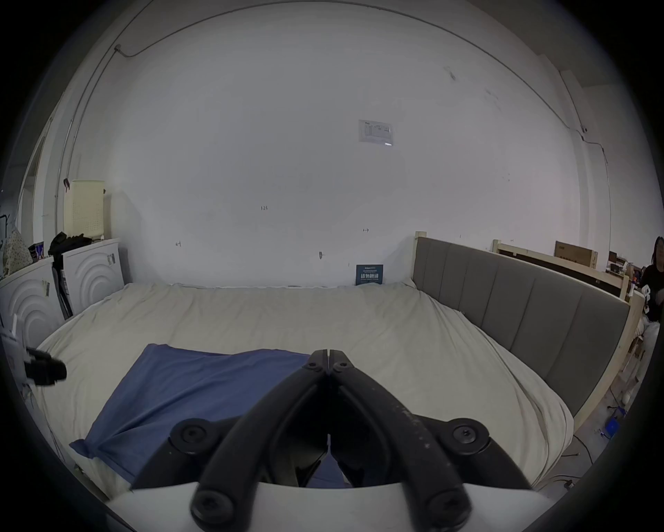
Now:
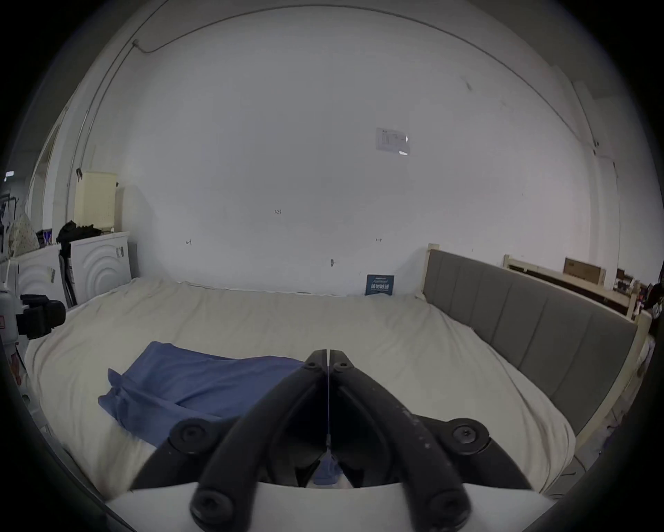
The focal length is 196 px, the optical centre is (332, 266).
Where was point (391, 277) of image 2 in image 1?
[380, 267]
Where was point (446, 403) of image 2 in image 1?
[438, 387]
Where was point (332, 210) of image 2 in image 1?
[318, 203]
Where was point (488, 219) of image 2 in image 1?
[475, 205]
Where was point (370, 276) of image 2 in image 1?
[359, 266]
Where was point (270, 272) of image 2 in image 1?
[260, 268]
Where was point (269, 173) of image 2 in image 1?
[254, 170]
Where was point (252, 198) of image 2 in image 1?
[238, 196]
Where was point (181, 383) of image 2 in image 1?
[178, 382]
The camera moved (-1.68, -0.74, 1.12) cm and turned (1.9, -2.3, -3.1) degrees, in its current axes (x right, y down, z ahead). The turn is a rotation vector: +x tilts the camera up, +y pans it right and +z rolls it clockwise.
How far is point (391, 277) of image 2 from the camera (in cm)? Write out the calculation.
Same point in image 1: (380, 267)
Lens distortion: small
Without the rotation = (380, 267) rotated by (-1.9, 2.3, 3.1) degrees = (388, 276)
Parallax in x = 388 - 391 = -3 px, too small to triangulate
Depth: about 120.8 cm
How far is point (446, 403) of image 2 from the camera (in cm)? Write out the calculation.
Same point in image 1: (438, 387)
Lens distortion: too large to triangulate
Depth: about 35.1 cm
